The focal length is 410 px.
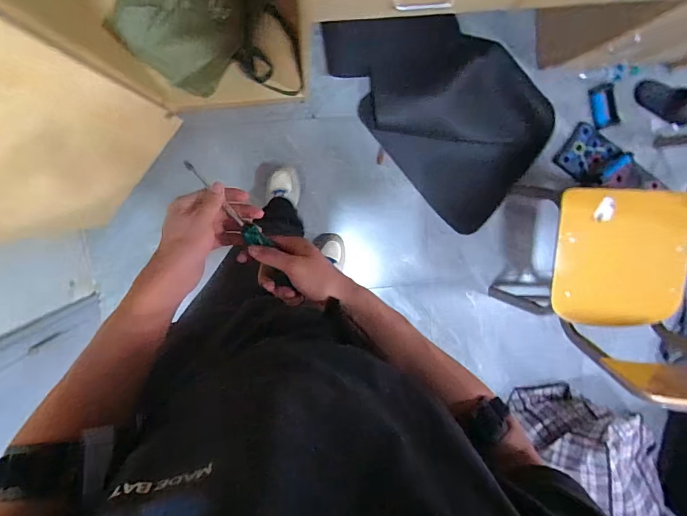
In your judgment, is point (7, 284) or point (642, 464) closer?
point (7, 284)

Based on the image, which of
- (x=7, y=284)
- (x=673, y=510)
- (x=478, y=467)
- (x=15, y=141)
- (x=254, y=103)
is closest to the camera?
(x=478, y=467)

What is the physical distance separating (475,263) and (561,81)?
0.643 metres

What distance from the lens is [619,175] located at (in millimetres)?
1420

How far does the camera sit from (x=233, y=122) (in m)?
1.271

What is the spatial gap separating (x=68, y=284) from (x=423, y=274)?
1.121m

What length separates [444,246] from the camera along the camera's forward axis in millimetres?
1372

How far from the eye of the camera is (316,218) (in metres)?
1.386

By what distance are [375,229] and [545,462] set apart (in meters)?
0.933

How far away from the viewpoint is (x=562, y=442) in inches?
49.96

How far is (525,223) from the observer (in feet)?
4.553

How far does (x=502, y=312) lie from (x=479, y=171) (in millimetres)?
495

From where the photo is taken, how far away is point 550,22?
126.5 centimetres

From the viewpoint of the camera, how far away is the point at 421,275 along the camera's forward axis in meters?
1.398

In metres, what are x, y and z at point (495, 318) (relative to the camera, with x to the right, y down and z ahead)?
(0.531, 0.213, 1.420)

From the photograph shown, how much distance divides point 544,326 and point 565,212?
16.52 inches

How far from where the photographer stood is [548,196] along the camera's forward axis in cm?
129.9

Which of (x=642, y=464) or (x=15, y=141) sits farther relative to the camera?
(x=642, y=464)

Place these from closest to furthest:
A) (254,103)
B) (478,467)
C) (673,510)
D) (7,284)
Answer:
(478,467) < (7,284) < (254,103) < (673,510)

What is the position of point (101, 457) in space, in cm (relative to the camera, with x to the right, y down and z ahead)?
(-17.7, 14.6, 29.6)

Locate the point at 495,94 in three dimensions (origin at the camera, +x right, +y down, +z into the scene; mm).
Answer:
(487, -524, 1303)

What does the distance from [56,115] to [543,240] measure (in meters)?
1.356

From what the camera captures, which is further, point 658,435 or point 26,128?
point 658,435
